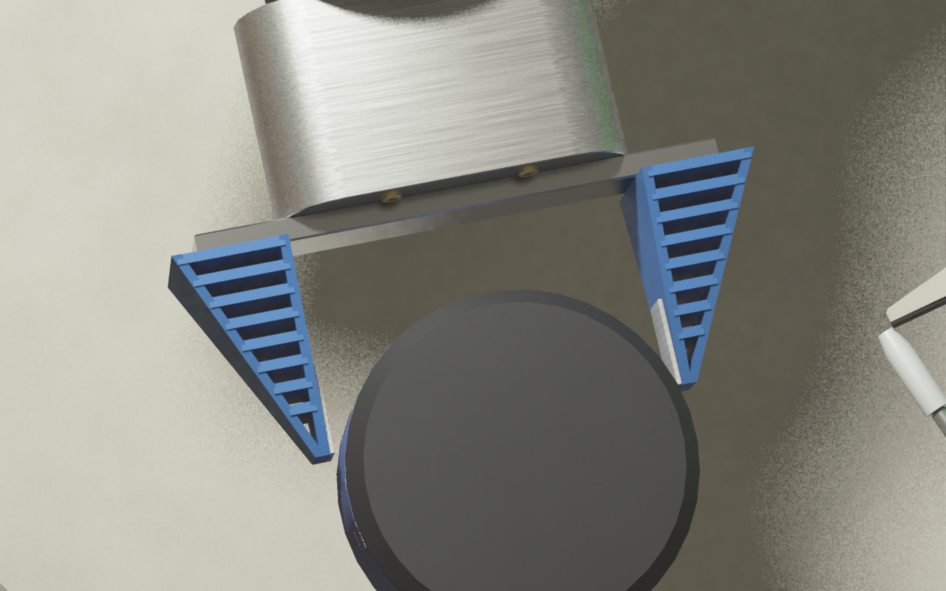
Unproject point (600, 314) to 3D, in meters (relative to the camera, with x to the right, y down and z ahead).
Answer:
(0.031, 0.005, 0.793)

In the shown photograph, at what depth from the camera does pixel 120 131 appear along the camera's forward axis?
1127 millimetres

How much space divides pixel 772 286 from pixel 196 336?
0.634ft

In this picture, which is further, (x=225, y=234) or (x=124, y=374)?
(x=124, y=374)

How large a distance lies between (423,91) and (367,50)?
0.017 m

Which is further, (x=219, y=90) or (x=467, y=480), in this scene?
(x=219, y=90)

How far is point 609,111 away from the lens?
80.8 centimetres

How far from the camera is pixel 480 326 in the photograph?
0.786m

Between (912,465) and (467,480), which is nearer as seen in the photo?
(467,480)

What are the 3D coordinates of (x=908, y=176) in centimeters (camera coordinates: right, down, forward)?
(14.8, -4.0, 111.9)

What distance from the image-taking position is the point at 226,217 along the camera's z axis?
111.6cm

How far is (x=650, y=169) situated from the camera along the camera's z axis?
31.50 inches

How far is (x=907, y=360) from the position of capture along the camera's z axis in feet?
3.281

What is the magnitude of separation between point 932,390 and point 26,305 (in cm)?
30.9

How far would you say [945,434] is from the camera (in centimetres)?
99.8

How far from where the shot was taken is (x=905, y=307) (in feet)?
3.287

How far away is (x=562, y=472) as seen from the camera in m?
0.781

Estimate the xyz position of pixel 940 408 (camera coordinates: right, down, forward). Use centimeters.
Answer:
(14.1, 3.4, 99.9)

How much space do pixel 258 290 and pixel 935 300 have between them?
0.944 ft

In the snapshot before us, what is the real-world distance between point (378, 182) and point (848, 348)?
34.4 cm

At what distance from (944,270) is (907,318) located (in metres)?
0.018
